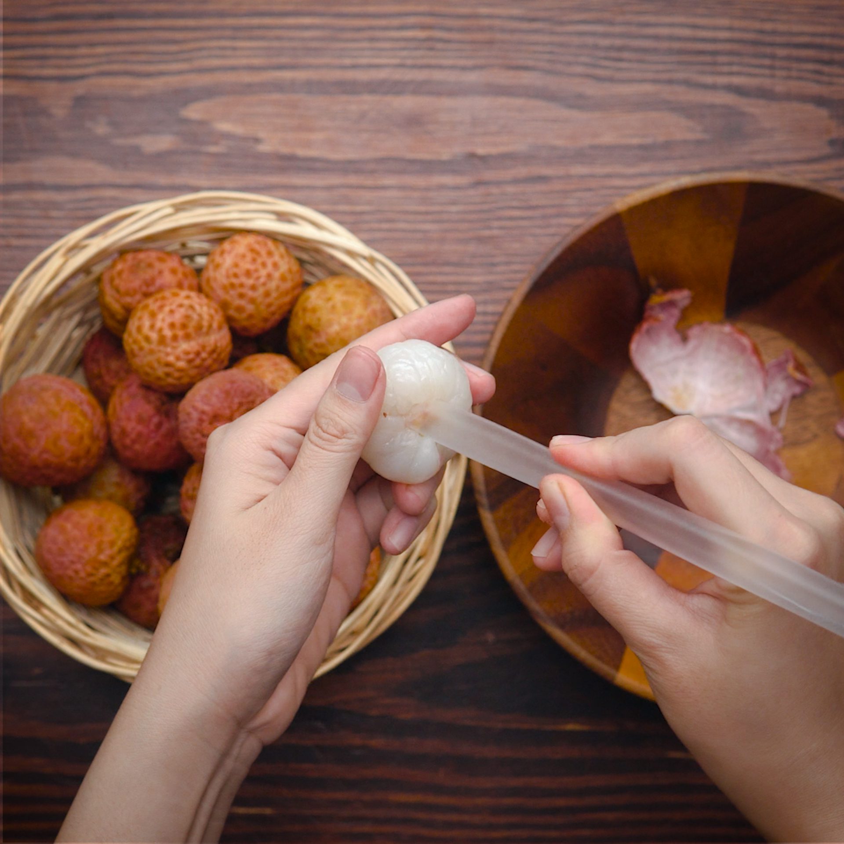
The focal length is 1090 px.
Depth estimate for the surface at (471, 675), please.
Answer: Depth: 40.1cm.
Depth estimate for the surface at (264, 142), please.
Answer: Depth: 42.5cm.
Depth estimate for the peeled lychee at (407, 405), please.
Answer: Depth: 29.9cm.
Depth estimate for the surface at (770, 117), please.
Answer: Depth: 43.2cm.
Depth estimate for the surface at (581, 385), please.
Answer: Depth: 41.3cm.
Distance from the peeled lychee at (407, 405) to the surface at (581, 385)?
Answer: Looks like 13.2cm.
